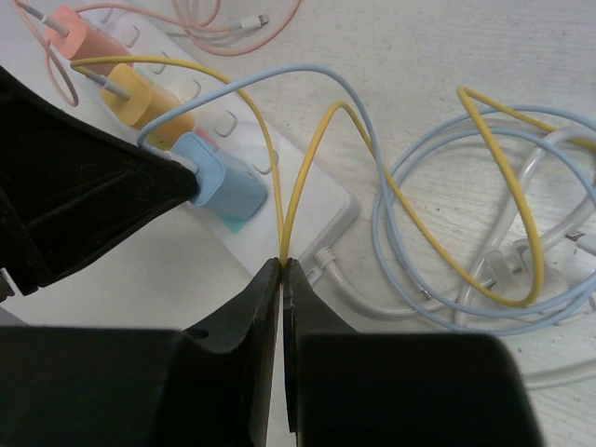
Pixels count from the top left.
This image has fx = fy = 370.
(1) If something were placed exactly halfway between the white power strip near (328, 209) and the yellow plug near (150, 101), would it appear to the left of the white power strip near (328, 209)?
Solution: yes
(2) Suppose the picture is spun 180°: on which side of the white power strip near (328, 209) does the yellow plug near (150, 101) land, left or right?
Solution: right
